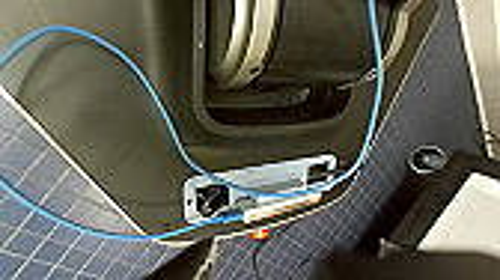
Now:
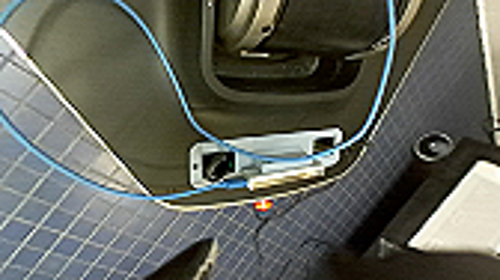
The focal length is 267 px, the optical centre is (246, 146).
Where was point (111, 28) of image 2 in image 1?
[102, 71]
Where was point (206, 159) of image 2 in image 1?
[201, 193]
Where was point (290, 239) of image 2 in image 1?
[289, 259]
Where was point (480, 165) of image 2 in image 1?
[474, 177]
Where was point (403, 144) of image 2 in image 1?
[397, 158]
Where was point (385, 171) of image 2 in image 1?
[381, 185]
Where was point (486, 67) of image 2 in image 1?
[473, 80]
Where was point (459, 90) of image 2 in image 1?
[448, 104]
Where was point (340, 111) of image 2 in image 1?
[333, 137]
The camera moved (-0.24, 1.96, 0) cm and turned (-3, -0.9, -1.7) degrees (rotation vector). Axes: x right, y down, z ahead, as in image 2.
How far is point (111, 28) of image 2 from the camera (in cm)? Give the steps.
In image 1: (102, 71)
Lens distortion: small
Without the rotation = (102, 71) rotated by (3, 0.9, 1.7) degrees = (108, 52)
Parallax in y = 52 − 28 = 24 px
Pixels from centre = 52 − 146 = -94 px
Depth = (focal length × move down − pixels from centre × move ahead) ÷ parallax = (267 × 1.96 − (-94) × 0) ÷ 24 = (523.32 − 0) ÷ 24 = 523.32 ÷ 24 = 21.8 cm
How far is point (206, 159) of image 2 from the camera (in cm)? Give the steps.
In image 1: (201, 193)
Lens distortion: small
Without the rotation = (201, 193) rotated by (3, 0.9, 1.7) degrees = (204, 177)
Parallax in y = 177 − 159 = 18 px
Pixels from centre = 177 − 146 = 31 px
Depth = (focal length × move down − pixels from centre × move ahead) ÷ parallax = (267 × 1.96 − 31 × 0) ÷ 18 = (523.32 − 0) ÷ 18 = 523.32 ÷ 18 = 29.1 cm
